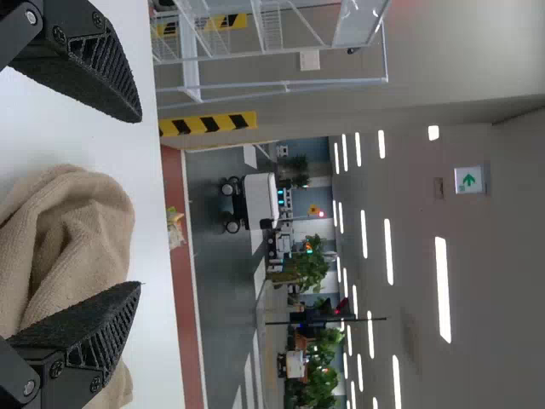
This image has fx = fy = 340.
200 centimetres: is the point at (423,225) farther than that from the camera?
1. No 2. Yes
2
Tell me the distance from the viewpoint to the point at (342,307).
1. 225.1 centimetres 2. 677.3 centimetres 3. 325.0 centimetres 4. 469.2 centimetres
2
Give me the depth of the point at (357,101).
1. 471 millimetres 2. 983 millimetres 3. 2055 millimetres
3
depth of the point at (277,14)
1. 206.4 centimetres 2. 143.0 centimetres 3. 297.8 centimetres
1
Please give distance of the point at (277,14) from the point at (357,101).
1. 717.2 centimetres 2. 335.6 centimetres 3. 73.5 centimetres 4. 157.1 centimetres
3
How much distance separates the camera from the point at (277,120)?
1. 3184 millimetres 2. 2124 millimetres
2
